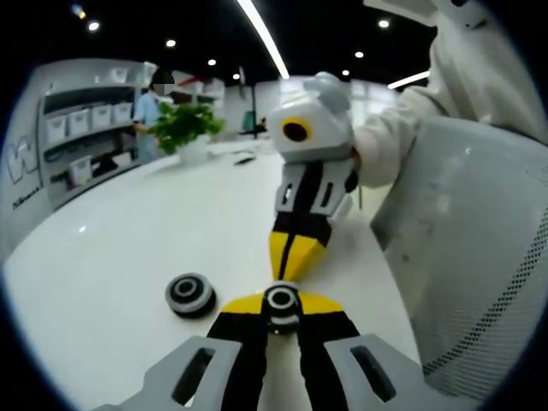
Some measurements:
Behind the surface at (187, 288), at a greater camera distance, sits the surface at (381, 215), by 11.6 centimeters.
Measured from the camera, the closer of the surface at (383, 255) and the surface at (342, 242) is the surface at (383, 255).
The depth of the surface at (417, 242) is 16.5 centimeters.
In this image, the depth of the surface at (287, 279) is roughly 14.3 centimeters.
From where the picture was taken, the surface at (426, 235) is about 15.4 centimeters away.
Going straight from the surface at (381, 215) to the surface at (342, 242) covers 8.7 centimeters.
